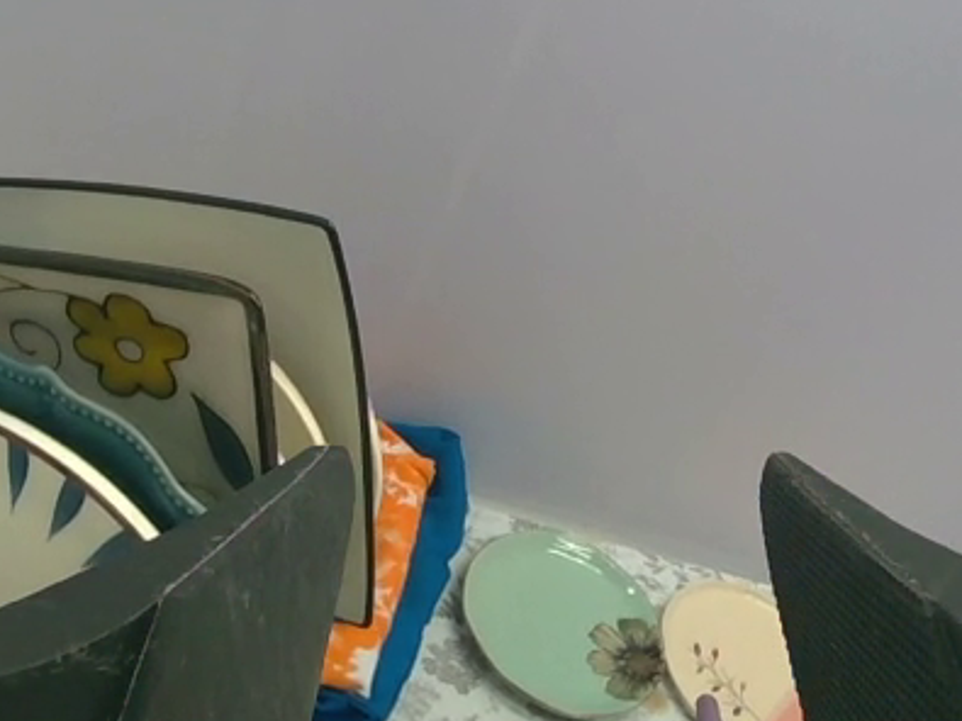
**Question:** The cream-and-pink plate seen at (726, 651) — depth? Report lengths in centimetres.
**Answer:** 93.1 cm

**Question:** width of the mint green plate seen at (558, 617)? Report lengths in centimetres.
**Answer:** 19.3 cm

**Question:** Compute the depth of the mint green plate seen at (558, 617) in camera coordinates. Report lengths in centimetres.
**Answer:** 87.1 cm

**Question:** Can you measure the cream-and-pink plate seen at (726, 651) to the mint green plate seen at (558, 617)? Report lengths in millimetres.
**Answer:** 182 mm

